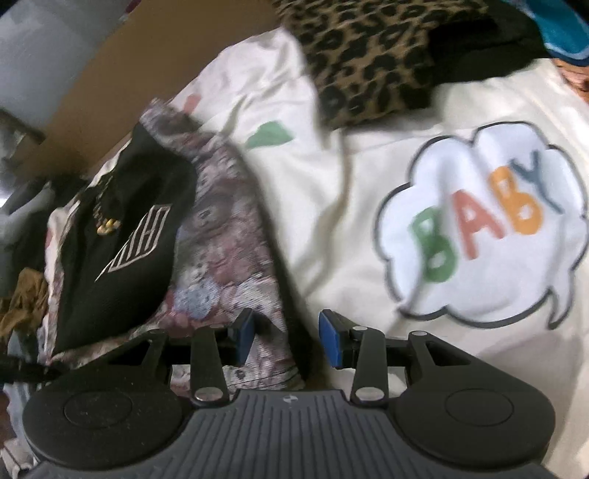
Q1. Is the point at (504, 338) further away from the camera than the folded leopard-print garment at (368, 55)? True or false?
A1. False

Q2. how far between the folded leopard-print garment at (368, 55) and the point at (157, 434)
A2. Approximately 25.0 centimetres

Q3. How far away does the cream sheet at (350, 184) sit from the point where this was shot?
A3. Approximately 19.0 centimetres

Q4. If I'm looking through this camera, how far away is the point at (464, 365)?
A4. Approximately 6.5 centimetres

Q5. Of the point at (322, 285) and the point at (157, 434), which is a longer way from the camera?
A5. The point at (322, 285)

